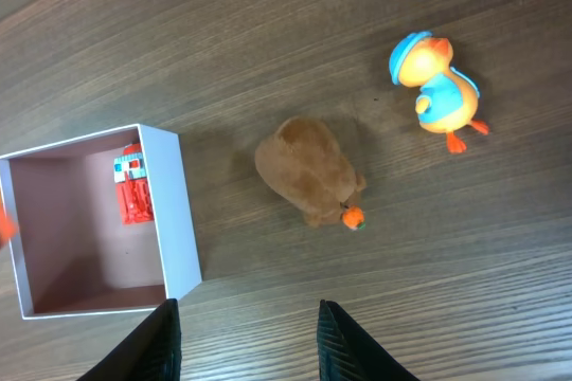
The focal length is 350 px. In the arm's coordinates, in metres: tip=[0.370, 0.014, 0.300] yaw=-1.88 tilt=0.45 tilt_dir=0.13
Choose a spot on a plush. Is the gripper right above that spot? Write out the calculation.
Plush: pixel (305, 169)
Spot straight below the gripper: (305, 217)
Offset right in the picture ≈ 0.002 m
Offset up in the picture ≈ 0.048 m
Picture right, in the arm's axes = (cos(yaw), sin(yaw)) = (cos(-1.88), sin(-1.88)) = (-0.304, -0.953)
Picture up, in the arm's axes = (-sin(yaw), cos(yaw)) = (0.953, -0.304)
Move = offset right · picture right + offset up · picture up = 0.002 · (-0.304, -0.953) + 0.048 · (0.953, -0.304) = (0.045, -0.016) m
Target = tip + move = (0.370, 0.014) + (0.045, -0.016) = (0.415, -0.002) m
Distance to move = √(0.045² + (-0.016)²) = 0.048 m
Lined up (within 0.02 m)? 0.048 ≥ 0.02, so no
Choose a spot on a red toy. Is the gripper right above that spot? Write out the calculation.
Red toy: pixel (136, 212)
Spot straight below the gripper: (305, 217)
Offset right in the picture ≈ -0.184 m
Offset up in the picture ≈ 0.003 m
Picture right, in the arm's axes = (cos(yaw), sin(yaw)) = (cos(-1.88), sin(-1.88)) = (-0.304, -0.953)
Picture up, in the arm's axes = (-sin(yaw), cos(yaw)) = (0.953, -0.304)
Move = offset right · picture right + offset up · picture up = -0.184 · (-0.304, -0.953) + 0.003 · (0.953, -0.304) = (0.059, 0.174) m
Target = tip + move = (0.370, 0.014) + (0.059, 0.174) = (0.429, 0.188) m
Distance to move = √(0.059² + 0.174²) = 0.184 m
Lined up (within 0.02 m)? 0.184 ≥ 0.02, so no
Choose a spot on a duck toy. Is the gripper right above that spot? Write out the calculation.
Duck toy: pixel (447, 102)
Spot straight below the gripper: (305, 217)
Offset right in the picture ≈ 0.130 m
Offset up in the picture ≈ 0.111 m
Picture right, in the arm's axes = (cos(yaw), sin(yaw)) = (cos(-1.88), sin(-1.88)) = (-0.304, -0.953)
Picture up, in the arm's axes = (-sin(yaw), cos(yaw)) = (0.953, -0.304)
Move = offset right · picture right + offset up · picture up = 0.130 · (-0.304, -0.953) + 0.111 · (0.953, -0.304) = (0.066, -0.158) m
Target = tip + move = (0.370, 0.014) + (0.066, -0.158) = (0.436, -0.144) m
Distance to move = √(0.066² + (-0.158)²) = 0.171 m
Lined up (within 0.02 m)? 0.171 ≥ 0.02, so no
